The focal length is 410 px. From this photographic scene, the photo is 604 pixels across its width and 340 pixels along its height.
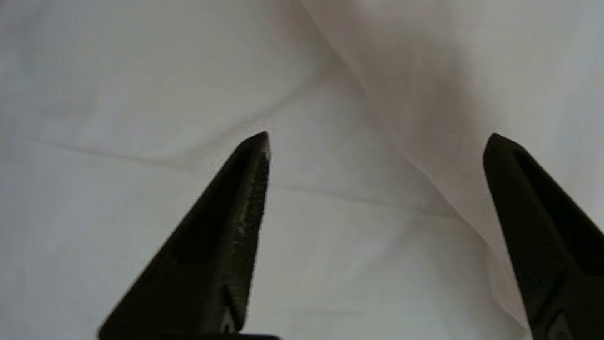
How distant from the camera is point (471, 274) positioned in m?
0.253

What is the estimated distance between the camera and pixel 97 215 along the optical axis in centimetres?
21.4

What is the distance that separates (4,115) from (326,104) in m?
0.165

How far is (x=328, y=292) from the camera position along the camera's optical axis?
0.772 feet

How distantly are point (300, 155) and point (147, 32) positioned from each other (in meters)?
0.100

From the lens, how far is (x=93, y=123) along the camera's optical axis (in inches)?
8.42

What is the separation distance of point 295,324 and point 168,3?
7.39 inches

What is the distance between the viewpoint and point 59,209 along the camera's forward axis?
21.5cm

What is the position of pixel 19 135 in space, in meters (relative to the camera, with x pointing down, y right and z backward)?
(-0.018, -0.141, -0.218)

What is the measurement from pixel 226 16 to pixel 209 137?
65 mm

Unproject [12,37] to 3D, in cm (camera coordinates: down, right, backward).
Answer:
(-6.8, -14.7, -22.1)

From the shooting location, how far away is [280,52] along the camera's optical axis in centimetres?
22.5

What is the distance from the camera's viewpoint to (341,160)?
0.232m

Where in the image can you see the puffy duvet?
(503, 47)

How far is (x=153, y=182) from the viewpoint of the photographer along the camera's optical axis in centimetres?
21.6
